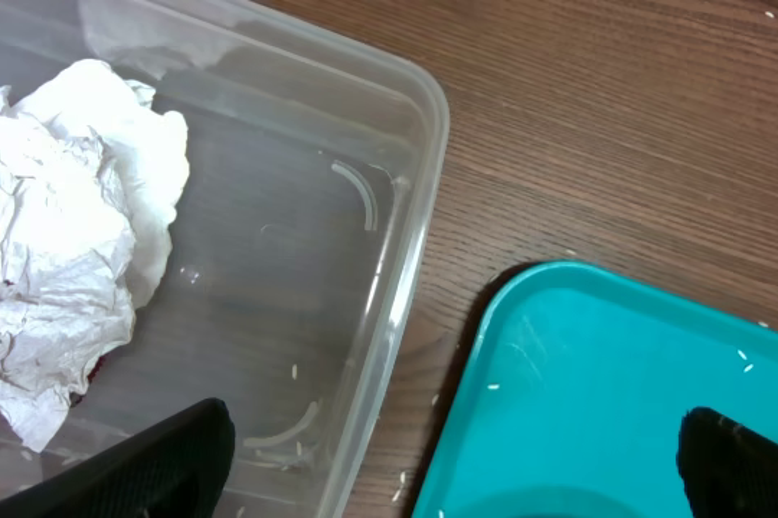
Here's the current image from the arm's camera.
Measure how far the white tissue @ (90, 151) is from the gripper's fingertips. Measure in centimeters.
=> 18.7 centimeters
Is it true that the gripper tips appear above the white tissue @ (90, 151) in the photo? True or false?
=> False
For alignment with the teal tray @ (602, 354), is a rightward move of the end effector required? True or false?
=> True
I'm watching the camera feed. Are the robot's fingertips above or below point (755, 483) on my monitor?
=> Above
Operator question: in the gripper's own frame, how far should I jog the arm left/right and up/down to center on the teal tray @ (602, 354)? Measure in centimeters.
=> Right 8.1 centimeters and down 9.0 centimeters
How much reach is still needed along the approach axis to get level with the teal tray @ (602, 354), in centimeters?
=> 14.1 centimeters
